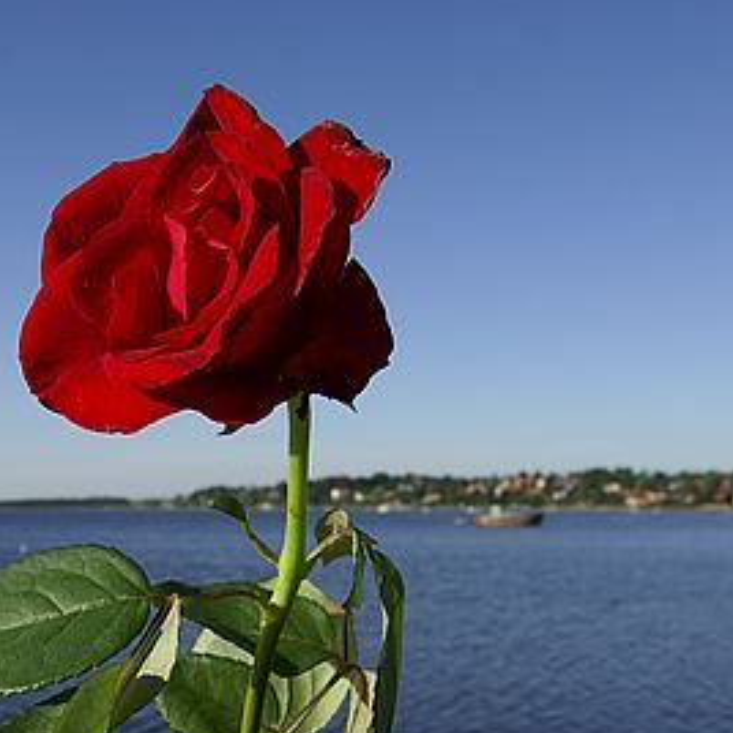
Longest side of the red rose — how long?
(A) 0.099 metres (B) 0.045 metres
=> A
